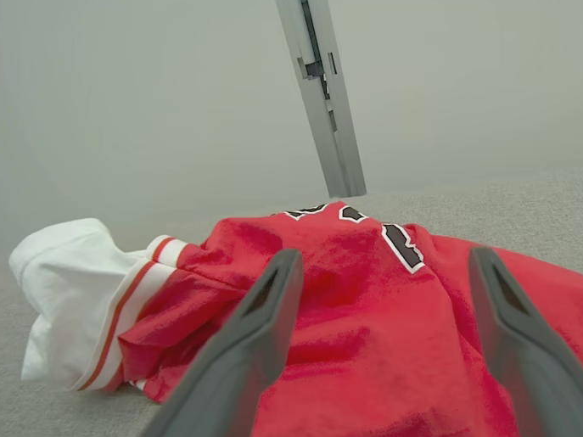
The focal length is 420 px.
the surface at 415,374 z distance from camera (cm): 19.0
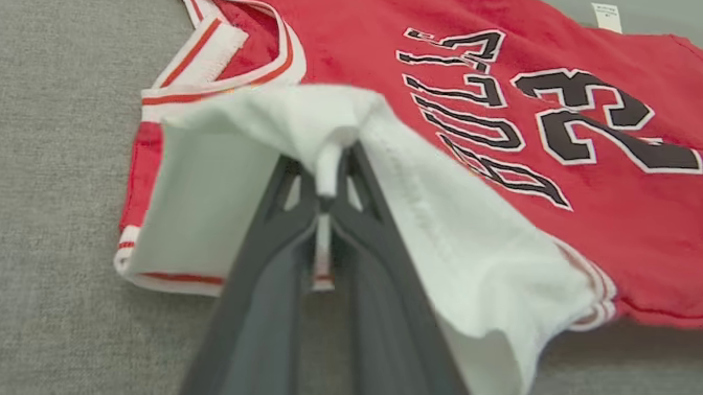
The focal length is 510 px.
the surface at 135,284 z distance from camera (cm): 17.0
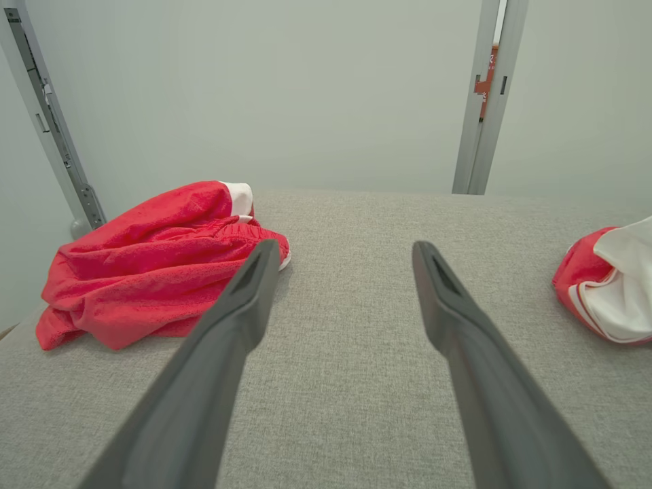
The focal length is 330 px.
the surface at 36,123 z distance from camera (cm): 58.3
